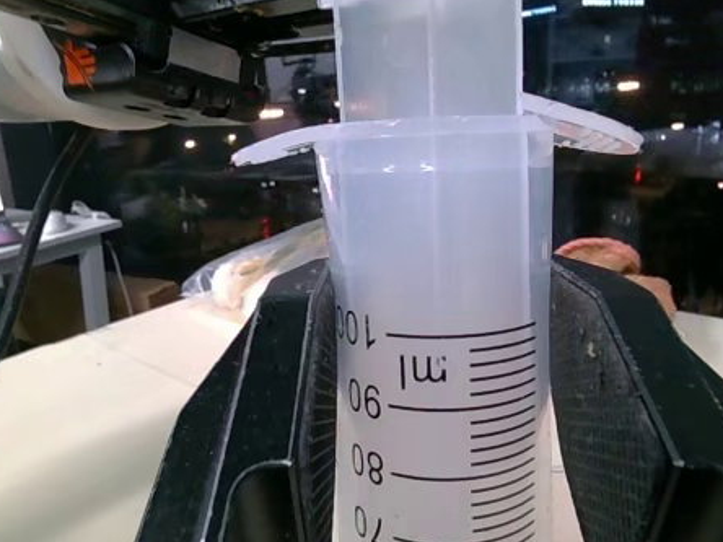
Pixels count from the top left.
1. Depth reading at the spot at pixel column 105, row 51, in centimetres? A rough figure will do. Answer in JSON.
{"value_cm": 11}
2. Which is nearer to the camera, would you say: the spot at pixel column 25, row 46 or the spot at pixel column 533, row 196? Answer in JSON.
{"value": "spot at pixel column 533, row 196"}
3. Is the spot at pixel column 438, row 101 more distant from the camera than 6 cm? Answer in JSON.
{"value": true}
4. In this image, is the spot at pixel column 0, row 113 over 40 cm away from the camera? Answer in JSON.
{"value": false}
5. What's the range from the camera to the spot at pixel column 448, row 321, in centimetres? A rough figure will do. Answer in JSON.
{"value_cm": 8}
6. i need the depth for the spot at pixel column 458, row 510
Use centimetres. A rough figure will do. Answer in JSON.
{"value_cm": 9}
